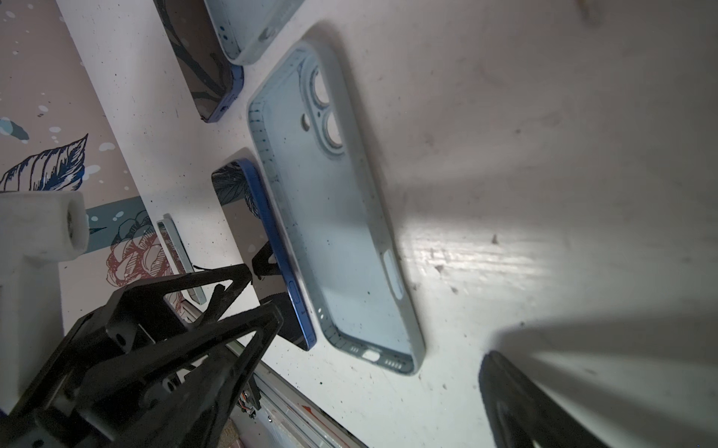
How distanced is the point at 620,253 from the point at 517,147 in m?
0.036

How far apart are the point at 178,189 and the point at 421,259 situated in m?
0.345

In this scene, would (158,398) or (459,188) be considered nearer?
(459,188)

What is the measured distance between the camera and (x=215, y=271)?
0.205 metres

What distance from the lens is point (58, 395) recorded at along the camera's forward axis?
0.112m

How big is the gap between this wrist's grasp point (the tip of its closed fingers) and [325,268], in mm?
65

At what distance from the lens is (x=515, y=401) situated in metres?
0.074

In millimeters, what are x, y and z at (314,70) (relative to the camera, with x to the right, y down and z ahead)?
(-19, -61, 109)

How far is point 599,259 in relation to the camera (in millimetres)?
68

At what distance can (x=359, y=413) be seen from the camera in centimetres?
19.2

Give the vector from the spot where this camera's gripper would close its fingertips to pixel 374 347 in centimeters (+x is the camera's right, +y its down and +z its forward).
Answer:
(1.1, 2.0, 5.4)

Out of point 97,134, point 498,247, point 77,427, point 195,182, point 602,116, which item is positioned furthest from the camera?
point 97,134

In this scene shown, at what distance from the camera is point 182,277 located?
197 mm

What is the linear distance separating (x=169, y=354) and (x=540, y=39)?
0.550 feet

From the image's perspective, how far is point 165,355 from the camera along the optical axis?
110 mm

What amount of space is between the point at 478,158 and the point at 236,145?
167 millimetres

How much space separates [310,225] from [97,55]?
49.8 centimetres

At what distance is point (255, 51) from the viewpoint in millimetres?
129

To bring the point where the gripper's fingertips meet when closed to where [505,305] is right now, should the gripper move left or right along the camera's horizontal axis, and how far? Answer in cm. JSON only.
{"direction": "right", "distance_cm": 5.4}

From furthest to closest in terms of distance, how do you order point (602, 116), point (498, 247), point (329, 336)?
point (329, 336) > point (498, 247) > point (602, 116)

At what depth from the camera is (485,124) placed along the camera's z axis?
76 mm

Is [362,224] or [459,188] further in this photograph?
[362,224]

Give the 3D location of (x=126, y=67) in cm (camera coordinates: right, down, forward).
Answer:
(-28.1, -17.4, 30.6)

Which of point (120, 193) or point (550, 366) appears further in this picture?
point (120, 193)

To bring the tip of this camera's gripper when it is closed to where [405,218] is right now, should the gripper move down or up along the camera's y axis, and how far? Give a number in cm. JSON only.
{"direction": "up", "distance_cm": 5.1}

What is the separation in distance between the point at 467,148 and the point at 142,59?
1.113 ft

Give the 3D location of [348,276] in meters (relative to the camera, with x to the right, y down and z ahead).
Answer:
(-0.005, 0.029, 0.140)
